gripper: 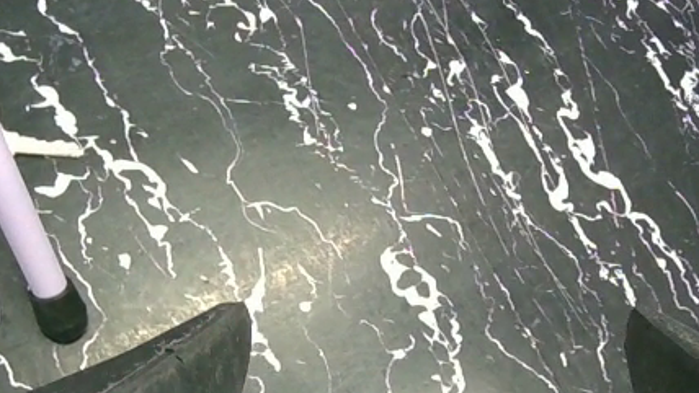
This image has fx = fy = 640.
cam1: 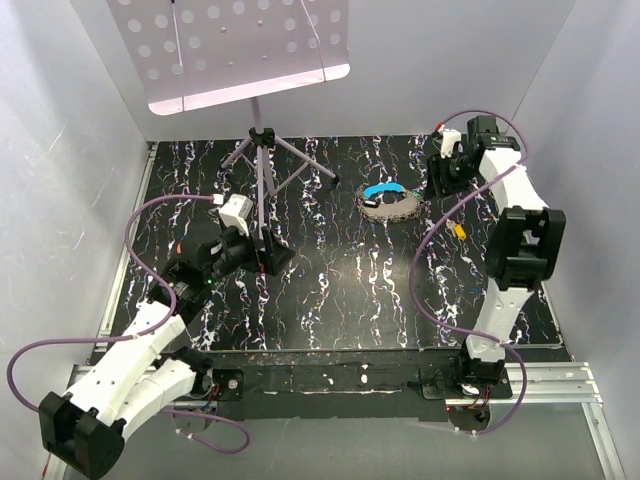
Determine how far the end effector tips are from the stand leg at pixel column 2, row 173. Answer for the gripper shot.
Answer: 18.2 cm from the fingertips.
